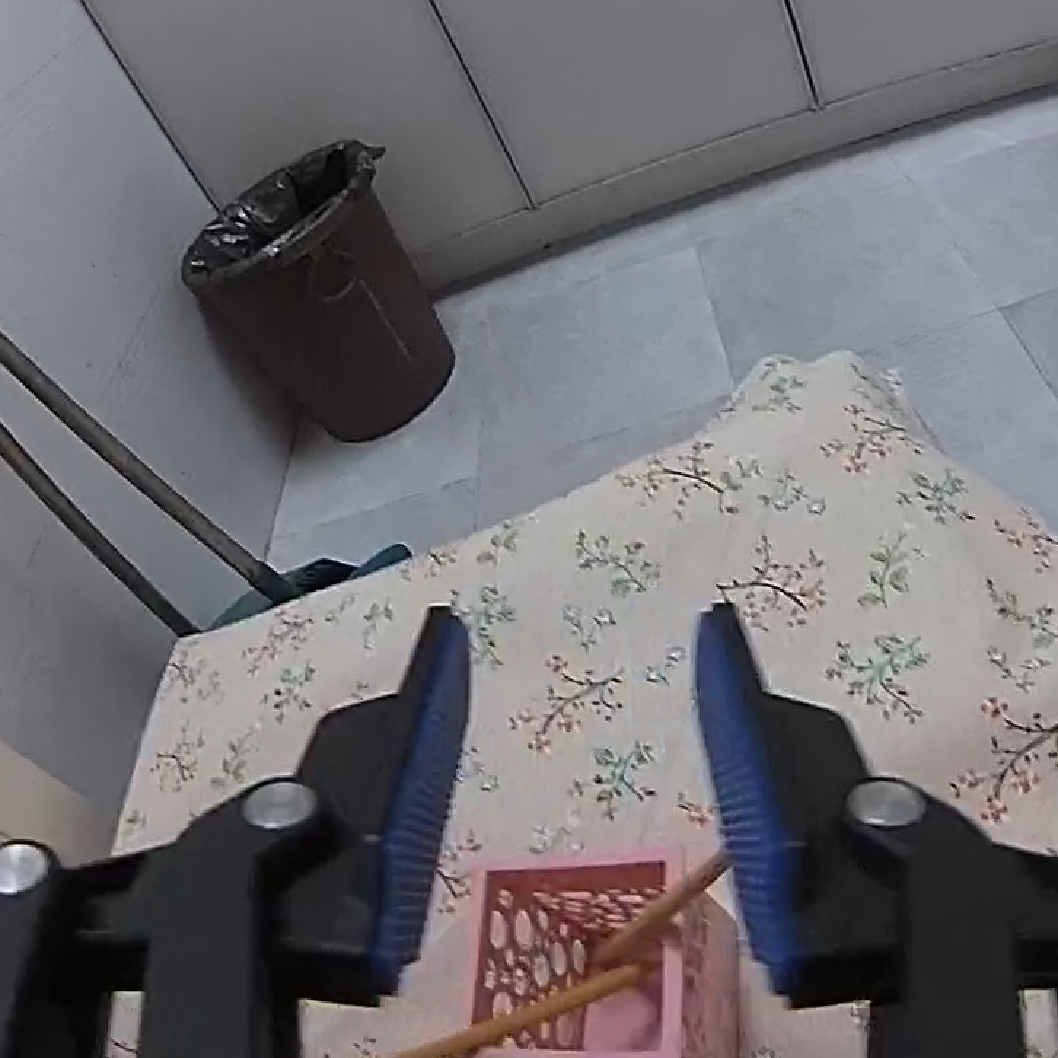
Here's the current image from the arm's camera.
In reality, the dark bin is 242 mm wide.
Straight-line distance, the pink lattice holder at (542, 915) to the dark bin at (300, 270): 777 mm.
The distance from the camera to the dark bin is 935 mm.
